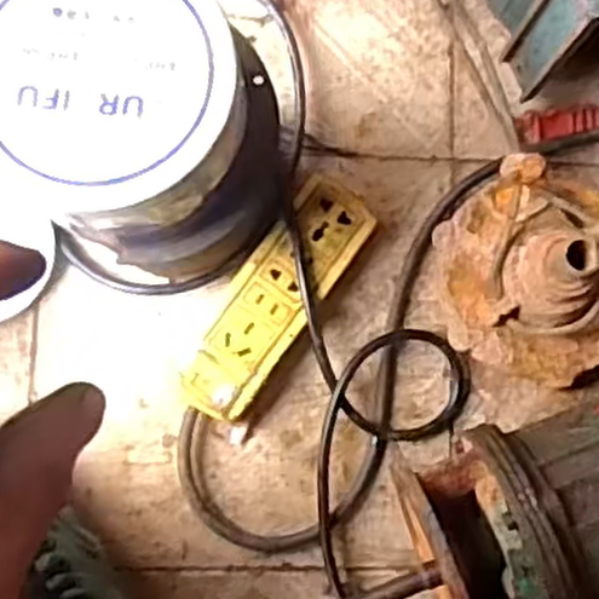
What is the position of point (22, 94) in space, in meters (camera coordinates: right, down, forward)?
(-0.122, -0.091, 0.411)

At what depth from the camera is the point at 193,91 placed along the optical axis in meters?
0.409

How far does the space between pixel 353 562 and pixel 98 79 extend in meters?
0.407

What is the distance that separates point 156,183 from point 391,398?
319 mm

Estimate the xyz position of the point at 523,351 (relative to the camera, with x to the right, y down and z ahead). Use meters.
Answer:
(0.161, 0.038, 0.651)

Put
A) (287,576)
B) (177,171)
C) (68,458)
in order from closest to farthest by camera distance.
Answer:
(68,458) → (177,171) → (287,576)

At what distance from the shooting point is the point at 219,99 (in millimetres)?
409

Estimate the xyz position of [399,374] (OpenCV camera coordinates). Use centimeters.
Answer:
(7.5, 5.6, 68.0)

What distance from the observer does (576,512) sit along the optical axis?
1.764ft

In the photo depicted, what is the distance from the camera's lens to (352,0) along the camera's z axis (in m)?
0.707

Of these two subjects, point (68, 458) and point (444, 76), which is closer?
point (68, 458)

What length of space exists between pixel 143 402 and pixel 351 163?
236 millimetres

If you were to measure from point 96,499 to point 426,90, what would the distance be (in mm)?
390

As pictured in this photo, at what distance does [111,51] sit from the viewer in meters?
0.414

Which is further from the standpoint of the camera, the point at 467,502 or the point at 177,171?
the point at 467,502

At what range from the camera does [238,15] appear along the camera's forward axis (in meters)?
0.702

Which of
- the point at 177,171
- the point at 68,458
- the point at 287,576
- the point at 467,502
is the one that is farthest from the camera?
the point at 287,576

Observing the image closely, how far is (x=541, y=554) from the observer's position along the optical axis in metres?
0.520

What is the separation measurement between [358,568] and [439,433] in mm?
113

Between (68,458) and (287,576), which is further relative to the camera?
(287,576)

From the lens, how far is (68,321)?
27.00 inches

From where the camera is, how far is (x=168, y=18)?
41.3cm

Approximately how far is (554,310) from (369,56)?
245 millimetres
